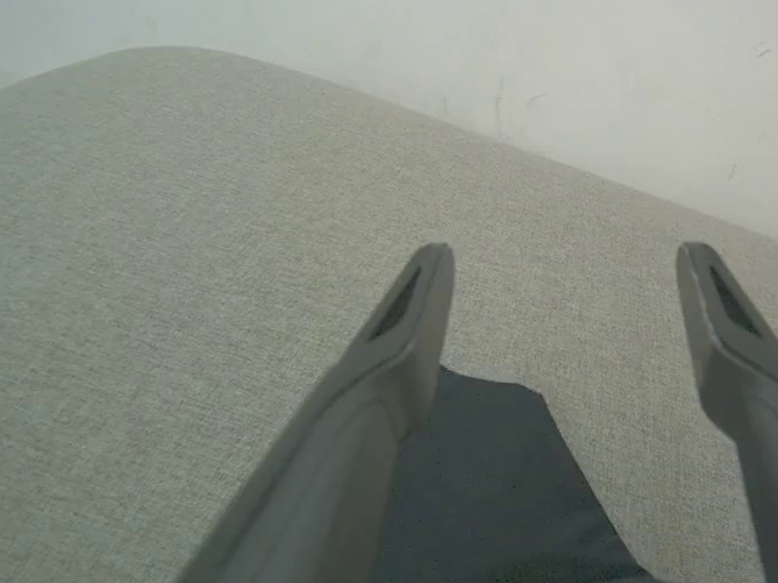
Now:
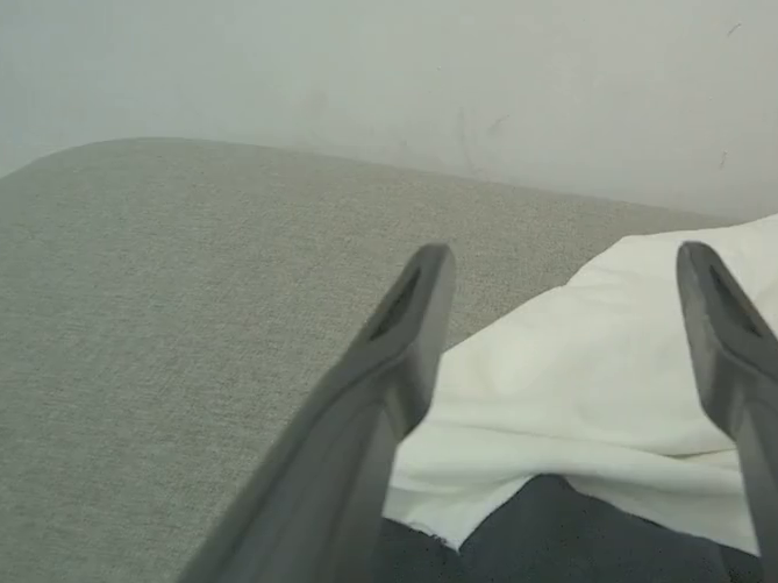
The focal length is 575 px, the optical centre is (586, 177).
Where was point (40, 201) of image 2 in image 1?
[129, 86]
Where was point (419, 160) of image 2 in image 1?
[454, 118]
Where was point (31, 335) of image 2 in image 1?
[128, 193]
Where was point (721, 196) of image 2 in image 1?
[724, 203]
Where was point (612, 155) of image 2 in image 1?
[631, 147]
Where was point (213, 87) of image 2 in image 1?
[279, 17]
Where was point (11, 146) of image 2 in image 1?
[77, 35]
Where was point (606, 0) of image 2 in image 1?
[654, 4]
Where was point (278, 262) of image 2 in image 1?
[338, 176]
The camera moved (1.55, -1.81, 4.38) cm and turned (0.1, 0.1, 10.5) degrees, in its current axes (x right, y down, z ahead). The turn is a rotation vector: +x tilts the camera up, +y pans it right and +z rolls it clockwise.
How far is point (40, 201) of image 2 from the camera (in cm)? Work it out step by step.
In image 1: (129, 86)
Lens distortion: too large to triangulate
Depth by eye: about 33.2 cm
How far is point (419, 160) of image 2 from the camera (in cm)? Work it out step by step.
In image 1: (454, 118)
Lens distortion: small
Corrected for the turn = (454, 118) rotated by (-0.1, -0.1, -10.5) degrees = (445, 144)
Shift in x = 445 - 419 = 26 px
Pixels from centre = 445 - 586 = -141 px
Depth = (focal length * move right - pixels from centre * move ahead) / shift = (575 * 1.55 - (-141) * 4.38) / 26 = (891.25 - (-617.58)) / 26 = 1508.83 / 26 = 58.0 cm
